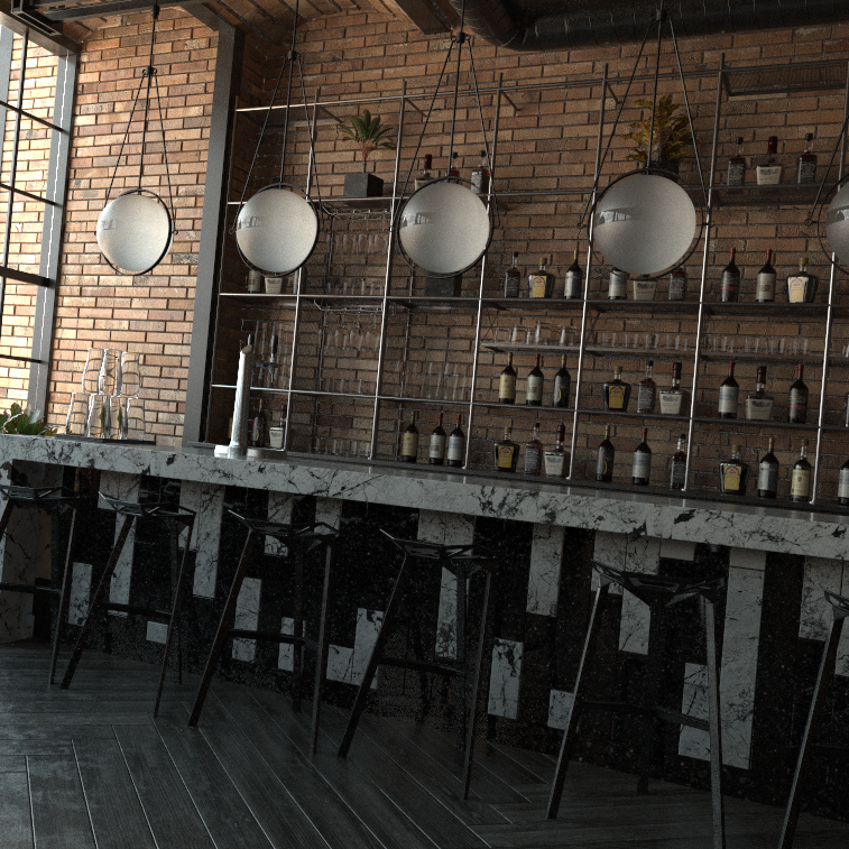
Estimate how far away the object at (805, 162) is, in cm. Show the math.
Opposite edges: (809, 133), (806, 184)
Actual span ~ 25.3 cm
Span in pixels = sqrt((809 - 806)**2 + (184 - 133)**2) = 51 px
Focal length ~ 990 px
Depth = focal length * actual span / span in pixels = 990 * 25.3 / 51 = 491.1 cm
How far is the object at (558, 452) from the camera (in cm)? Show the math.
Opposite edges: (560, 423), (562, 478)
Actual span ~ 29.3 cm
Span in pixels = sqrt((562 - 560)**2 + (478 - 423)**2) = 55 px
Depth = focal length * actual span / span in pixels = 990 * 29.3 / 55 = 527.4 cm
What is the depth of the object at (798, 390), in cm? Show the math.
Opposite edges: (799, 364), (797, 423)
Actual span ~ 29.1 cm
Span in pixels = sqrt((799 - 797)**2 + (423 - 364)**2) = 59 px
Depth = focal length * actual span / span in pixels = 990 * 29.1 / 59 = 488.3 cm
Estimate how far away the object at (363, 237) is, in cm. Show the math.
Opposite edges: (362, 216), (361, 254)
Actual span ~ 22.7 cm
Span in pixels = sqrt((362 - 361)**2 + (254 - 216)**2) = 38 px
Depth = focal length * actual span / span in pixels = 990 * 22.7 / 38 = 591.4 cm
